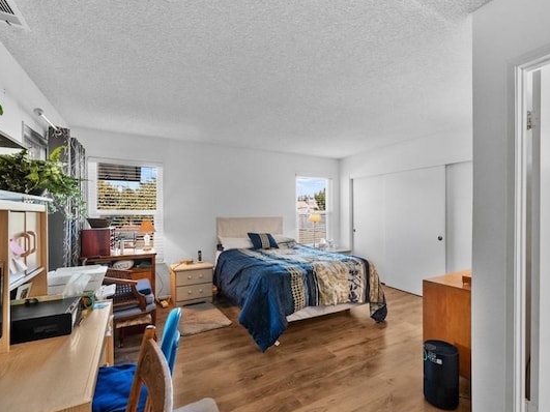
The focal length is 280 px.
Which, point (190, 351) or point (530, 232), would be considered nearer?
point (530, 232)

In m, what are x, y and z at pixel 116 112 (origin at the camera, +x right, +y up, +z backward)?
(-1.78, 1.06, -3.33)

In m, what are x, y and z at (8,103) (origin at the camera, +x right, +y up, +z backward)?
(-1.89, 0.73, -2.15)

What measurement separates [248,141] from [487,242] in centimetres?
369

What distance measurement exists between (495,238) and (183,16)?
2114mm

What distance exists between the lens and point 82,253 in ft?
11.6

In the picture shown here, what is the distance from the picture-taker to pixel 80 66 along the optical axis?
90.9 inches

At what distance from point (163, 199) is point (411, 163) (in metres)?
3.93

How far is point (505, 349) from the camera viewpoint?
1.32m

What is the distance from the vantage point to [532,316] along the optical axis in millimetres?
1322

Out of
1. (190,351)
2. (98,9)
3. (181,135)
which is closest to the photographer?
(98,9)

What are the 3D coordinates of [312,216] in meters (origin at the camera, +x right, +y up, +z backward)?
(0.72, -0.21, -5.22)

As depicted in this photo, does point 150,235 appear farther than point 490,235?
Yes

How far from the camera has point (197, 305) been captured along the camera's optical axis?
393 cm

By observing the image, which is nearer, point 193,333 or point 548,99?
point 548,99

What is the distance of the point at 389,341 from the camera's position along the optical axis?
108 inches

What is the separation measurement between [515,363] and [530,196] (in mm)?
854

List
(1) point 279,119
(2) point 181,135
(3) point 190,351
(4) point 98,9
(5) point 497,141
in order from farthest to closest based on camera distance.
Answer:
(2) point 181,135, (1) point 279,119, (3) point 190,351, (4) point 98,9, (5) point 497,141

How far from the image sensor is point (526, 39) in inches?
49.6

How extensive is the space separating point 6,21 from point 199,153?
292cm

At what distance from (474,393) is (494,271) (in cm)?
73

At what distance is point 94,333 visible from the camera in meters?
1.42

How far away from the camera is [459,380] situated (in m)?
1.98
